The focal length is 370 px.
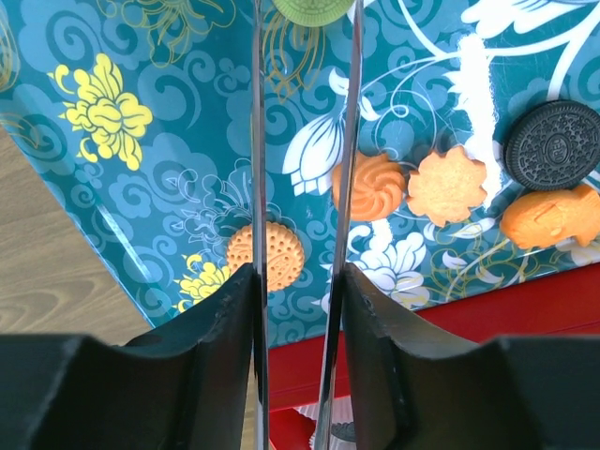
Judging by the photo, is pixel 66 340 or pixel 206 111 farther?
pixel 206 111

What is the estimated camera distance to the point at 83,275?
10.20 inches

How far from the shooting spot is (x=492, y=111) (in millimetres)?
186

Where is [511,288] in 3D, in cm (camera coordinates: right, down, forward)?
(12.6, 3.6, 21.9)

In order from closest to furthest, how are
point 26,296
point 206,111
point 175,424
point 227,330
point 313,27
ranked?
point 175,424 < point 227,330 < point 313,27 < point 206,111 < point 26,296

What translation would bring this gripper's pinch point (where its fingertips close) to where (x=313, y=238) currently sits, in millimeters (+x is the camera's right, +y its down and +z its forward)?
(8, -11, 78)

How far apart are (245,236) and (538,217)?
0.527 feet

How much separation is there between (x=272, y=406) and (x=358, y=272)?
128mm

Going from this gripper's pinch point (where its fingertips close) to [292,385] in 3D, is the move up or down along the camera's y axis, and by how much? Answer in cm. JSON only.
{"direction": "down", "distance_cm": 7.8}

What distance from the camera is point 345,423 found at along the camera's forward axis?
0.852 ft

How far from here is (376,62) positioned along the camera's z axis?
0.591 feet

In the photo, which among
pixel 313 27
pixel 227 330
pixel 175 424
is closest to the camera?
pixel 175 424

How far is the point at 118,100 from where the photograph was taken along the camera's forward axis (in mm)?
198

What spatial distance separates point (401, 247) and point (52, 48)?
0.725ft

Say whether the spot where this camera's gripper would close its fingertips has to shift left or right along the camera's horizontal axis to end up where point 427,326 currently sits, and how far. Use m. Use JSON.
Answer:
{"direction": "right", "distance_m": 0.031}

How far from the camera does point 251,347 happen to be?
126 mm

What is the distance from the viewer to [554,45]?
17.2 cm

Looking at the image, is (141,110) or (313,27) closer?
(313,27)

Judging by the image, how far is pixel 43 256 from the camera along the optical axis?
0.834ft

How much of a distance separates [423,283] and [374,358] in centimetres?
17.3

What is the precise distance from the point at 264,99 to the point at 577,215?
0.18 m

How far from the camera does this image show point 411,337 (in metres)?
0.08

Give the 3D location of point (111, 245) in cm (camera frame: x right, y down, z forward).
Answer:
(-12.4, 1.1, 23.6)

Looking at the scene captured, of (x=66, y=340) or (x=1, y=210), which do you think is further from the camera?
(x=1, y=210)

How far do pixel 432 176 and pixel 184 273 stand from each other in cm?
16.8

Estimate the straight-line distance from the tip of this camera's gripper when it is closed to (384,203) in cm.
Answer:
7.5

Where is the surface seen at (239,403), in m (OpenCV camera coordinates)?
(-0.018, 0.050, 0.104)
